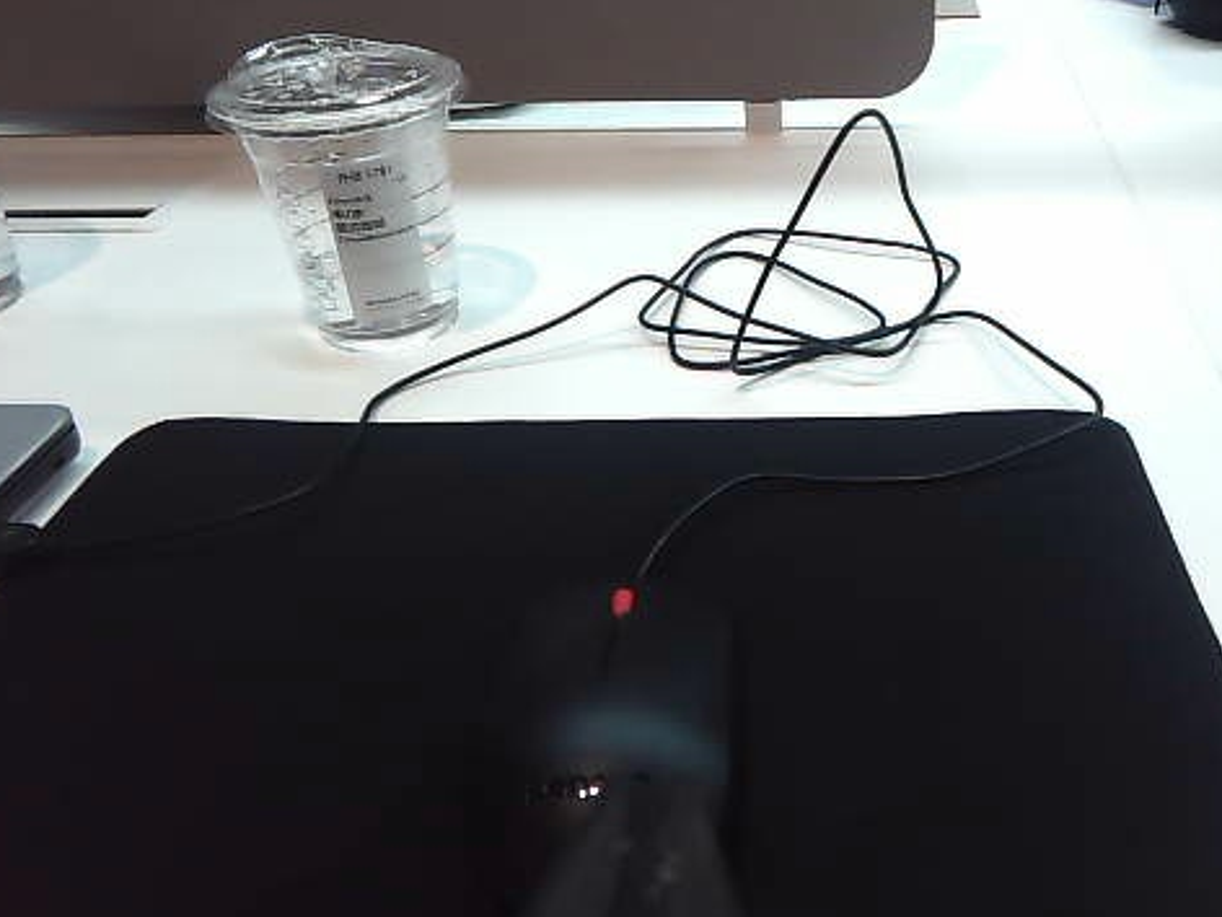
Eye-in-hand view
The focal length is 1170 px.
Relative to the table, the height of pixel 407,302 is 2.1 centimeters.
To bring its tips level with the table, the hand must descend 15.5 centimeters.
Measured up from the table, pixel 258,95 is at 10.7 centimeters.
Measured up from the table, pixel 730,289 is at 0.0 centimeters.
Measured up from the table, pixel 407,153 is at 8.5 centimeters.
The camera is 23.4 centimeters above the table.
